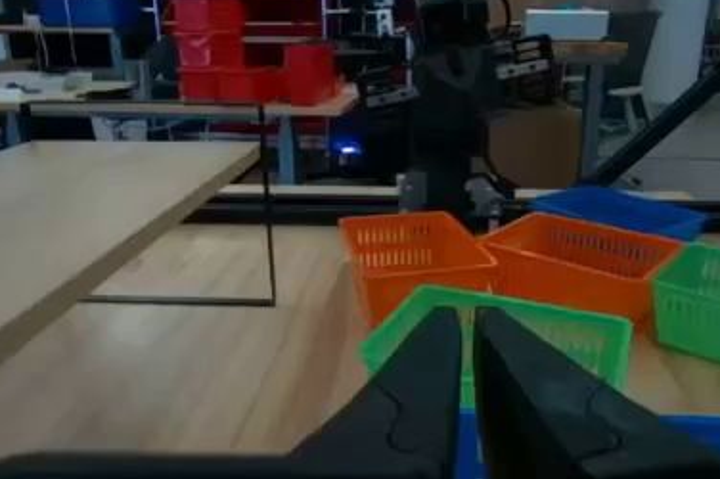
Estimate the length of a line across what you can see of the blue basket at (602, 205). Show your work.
Physical span ≈ 16.8 cm
Edge pixels: (550, 194), (702, 226)
Span in pixels = √((702 − 550)² + (226 − 194)²) = 155 px
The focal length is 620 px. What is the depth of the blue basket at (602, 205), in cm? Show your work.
Distance = focal length × physical span / span in pixels = 620 × 16.8 / 155 = 67.2 cm
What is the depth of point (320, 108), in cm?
233.9
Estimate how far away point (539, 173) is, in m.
2.677
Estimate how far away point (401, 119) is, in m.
0.614
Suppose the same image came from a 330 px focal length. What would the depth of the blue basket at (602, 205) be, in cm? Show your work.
Distance = focal length × physical span / span in pixels = 330 × 16.8 / 155 = 35.8 cm
